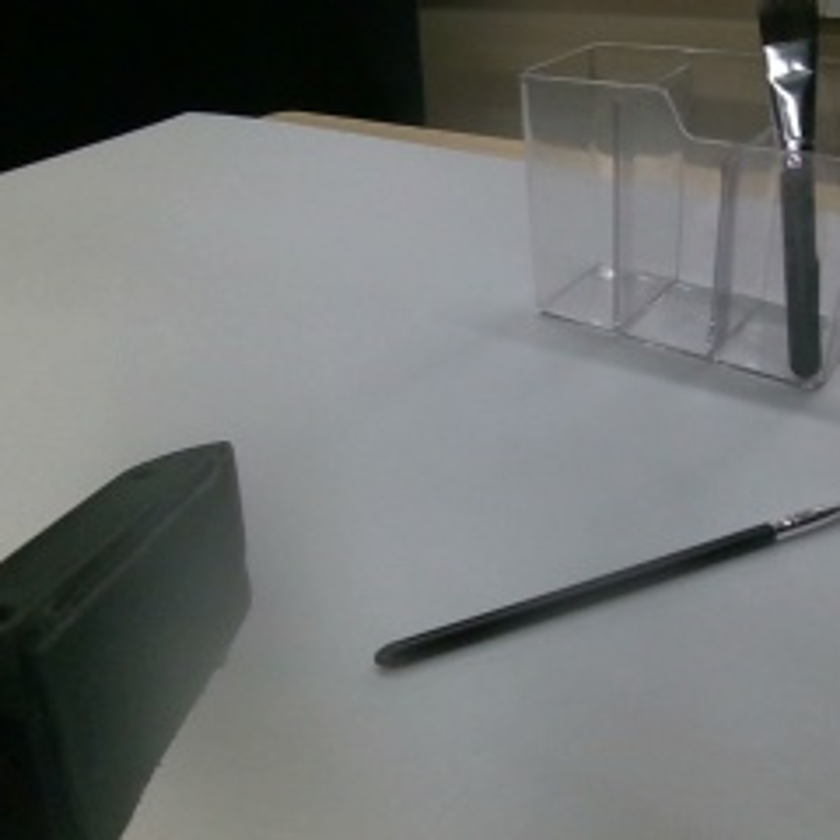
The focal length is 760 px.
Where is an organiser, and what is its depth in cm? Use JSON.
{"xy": [666, 180], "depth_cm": 26.3}
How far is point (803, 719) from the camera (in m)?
0.17
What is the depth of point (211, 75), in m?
1.10
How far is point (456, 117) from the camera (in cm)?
174.7
